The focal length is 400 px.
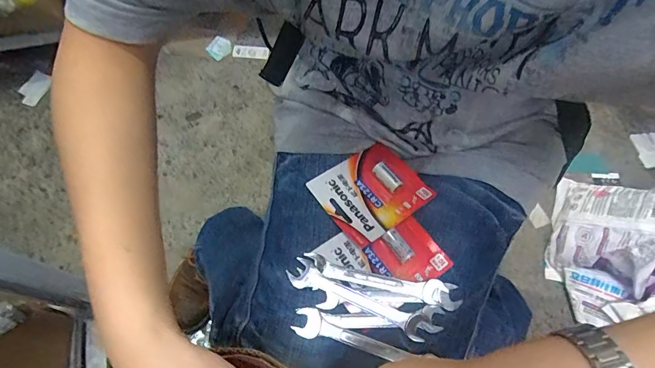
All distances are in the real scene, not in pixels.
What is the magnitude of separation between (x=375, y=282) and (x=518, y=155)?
0.712 ft

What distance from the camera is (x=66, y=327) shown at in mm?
609

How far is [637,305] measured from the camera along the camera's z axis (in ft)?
2.29

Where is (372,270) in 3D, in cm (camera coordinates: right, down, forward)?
(4.5, 8.6, 39.4)

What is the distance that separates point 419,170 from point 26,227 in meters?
0.83

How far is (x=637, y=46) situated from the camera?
22.2 centimetres

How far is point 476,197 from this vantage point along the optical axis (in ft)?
1.42

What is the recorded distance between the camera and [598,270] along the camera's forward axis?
2.491ft

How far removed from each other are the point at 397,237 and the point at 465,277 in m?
0.08

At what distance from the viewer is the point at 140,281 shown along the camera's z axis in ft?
0.70

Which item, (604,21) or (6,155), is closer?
(604,21)

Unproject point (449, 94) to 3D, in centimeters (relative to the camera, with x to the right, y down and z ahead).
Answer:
(12.1, -8.9, 39.8)

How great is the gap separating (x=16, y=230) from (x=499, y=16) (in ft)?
3.17

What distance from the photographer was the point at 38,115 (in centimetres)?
96.3

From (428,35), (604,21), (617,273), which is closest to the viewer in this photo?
(604,21)

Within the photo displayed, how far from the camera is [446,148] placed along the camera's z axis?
454 millimetres

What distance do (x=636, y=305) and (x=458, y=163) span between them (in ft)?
1.71

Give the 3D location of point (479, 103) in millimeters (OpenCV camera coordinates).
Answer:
(156, -83, 411)

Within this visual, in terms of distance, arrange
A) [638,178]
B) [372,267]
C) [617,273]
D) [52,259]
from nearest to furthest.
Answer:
[372,267], [617,273], [52,259], [638,178]

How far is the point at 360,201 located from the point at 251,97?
0.65 m

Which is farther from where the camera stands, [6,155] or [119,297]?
[6,155]

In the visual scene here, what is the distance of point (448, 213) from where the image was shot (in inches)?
16.68

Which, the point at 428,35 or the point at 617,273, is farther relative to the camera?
the point at 617,273
